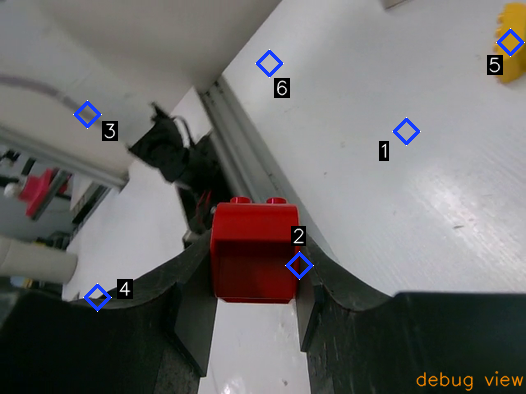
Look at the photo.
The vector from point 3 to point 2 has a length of 37.9 cm.
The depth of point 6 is 57.5 cm.
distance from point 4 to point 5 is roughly 78.2 cm
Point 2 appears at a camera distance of 11.2 cm.
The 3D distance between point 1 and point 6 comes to 32.2 cm.
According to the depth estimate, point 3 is 38.7 cm from the camera.
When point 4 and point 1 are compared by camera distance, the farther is point 4.
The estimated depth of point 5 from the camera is 27.3 cm.
